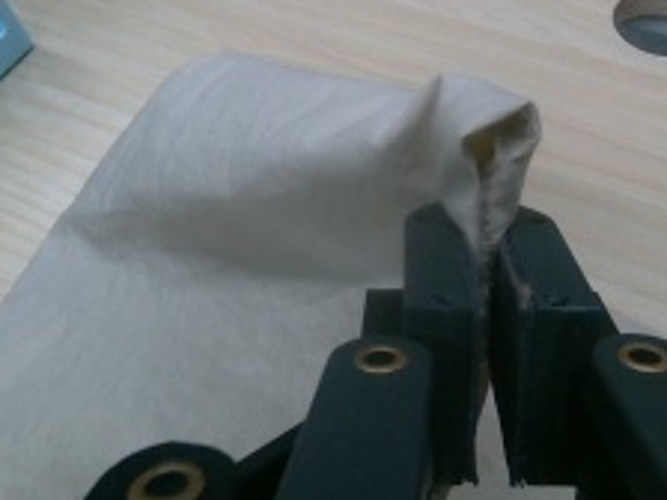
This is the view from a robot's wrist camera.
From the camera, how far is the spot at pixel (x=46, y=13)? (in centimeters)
About 36.6 cm.
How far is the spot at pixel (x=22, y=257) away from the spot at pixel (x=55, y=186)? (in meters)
About 0.036 m.
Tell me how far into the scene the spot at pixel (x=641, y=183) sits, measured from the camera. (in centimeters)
About 24.7 cm.
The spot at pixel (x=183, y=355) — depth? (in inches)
About 9.5 in.
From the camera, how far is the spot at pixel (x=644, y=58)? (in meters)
About 0.279 m.
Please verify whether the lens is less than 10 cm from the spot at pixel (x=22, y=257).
No.
